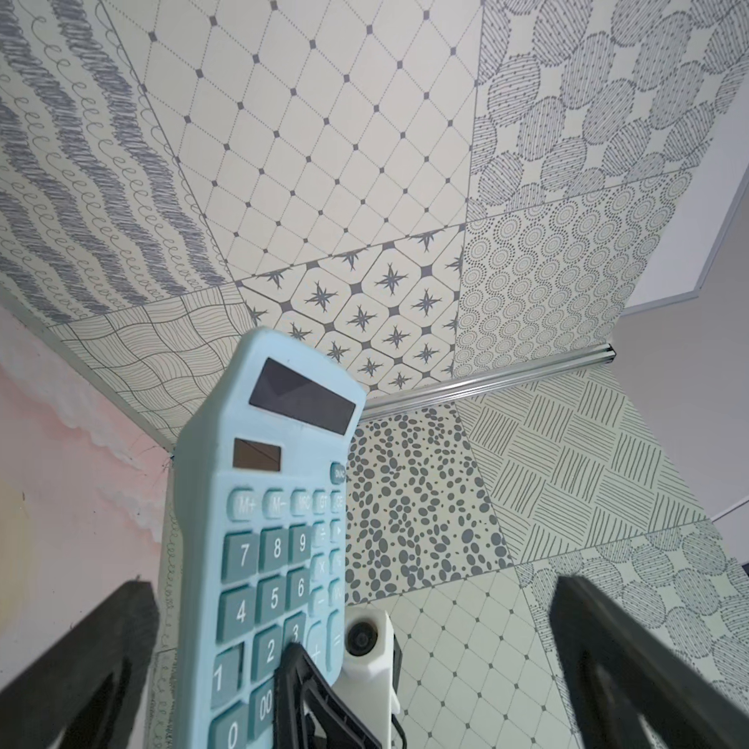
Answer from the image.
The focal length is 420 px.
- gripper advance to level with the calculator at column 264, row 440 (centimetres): 7.4
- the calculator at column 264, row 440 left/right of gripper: left
